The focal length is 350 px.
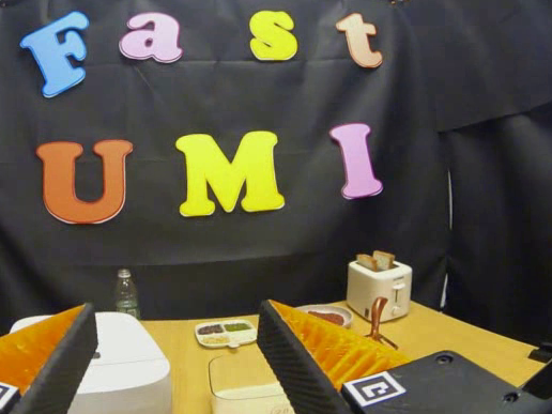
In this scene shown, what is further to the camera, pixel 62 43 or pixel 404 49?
pixel 404 49

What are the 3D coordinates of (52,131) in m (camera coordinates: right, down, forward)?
(-0.705, -0.263, 0.891)

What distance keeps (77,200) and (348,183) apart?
35.60 inches

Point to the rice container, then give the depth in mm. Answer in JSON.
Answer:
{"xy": [242, 400], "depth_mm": 533}

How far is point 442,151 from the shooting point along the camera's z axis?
1298mm

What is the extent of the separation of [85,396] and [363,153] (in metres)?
1.145

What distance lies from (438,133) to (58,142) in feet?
4.747

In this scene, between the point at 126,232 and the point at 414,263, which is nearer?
the point at 126,232

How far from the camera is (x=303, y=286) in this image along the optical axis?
3.785ft

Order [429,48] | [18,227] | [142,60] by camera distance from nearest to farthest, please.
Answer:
1. [18,227]
2. [142,60]
3. [429,48]

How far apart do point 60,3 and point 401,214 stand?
1575 millimetres

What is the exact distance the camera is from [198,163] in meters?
1.057

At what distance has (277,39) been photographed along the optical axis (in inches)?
44.24

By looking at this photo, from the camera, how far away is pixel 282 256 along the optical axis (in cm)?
112.9

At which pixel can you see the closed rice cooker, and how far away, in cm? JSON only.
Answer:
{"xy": [119, 384], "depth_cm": 32.3}

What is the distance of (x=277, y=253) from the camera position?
1124mm

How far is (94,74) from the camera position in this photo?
3.047 feet

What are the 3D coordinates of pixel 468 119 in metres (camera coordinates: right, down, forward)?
(0.779, -0.336, 1.147)

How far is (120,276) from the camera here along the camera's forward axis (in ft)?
2.552
